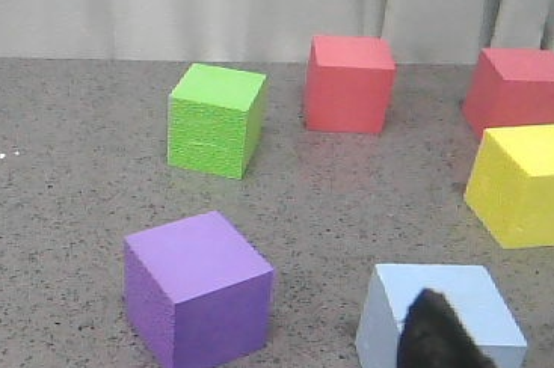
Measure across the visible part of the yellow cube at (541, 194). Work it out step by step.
Actual span ≈ 8.1 cm
Endpoints: (539, 126), (544, 245)
Span in pixels = √((544 − 539)² + (245 − 126)²) = 119 px
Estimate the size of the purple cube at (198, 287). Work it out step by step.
Actual span ≈ 8.3 cm
Endpoints: (173, 223), (228, 361)
Span in pixels = √((228 − 173)² + (361 − 223)²) = 149 px
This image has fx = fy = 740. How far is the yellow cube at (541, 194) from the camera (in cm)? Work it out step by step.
Distance from the camera = focal length × actual span ÷ span in pixels = 740 × 8.1 ÷ 119 = 50.4 cm
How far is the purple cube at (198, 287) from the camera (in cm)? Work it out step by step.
Distance from the camera = focal length × actual span ÷ span in pixels = 740 × 8.3 ÷ 149 = 41.2 cm
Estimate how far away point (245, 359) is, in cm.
41.7
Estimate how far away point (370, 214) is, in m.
0.530
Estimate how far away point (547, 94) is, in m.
0.579
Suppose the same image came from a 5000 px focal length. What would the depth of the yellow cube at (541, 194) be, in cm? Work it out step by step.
Distance from the camera = focal length × actual span ÷ span in pixels = 5000 × 8.1 ÷ 119 = 340.3 cm
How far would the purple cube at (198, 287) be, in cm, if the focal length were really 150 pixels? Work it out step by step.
Distance from the camera = focal length × actual span ÷ span in pixels = 150 × 8.3 ÷ 149 = 8.4 cm
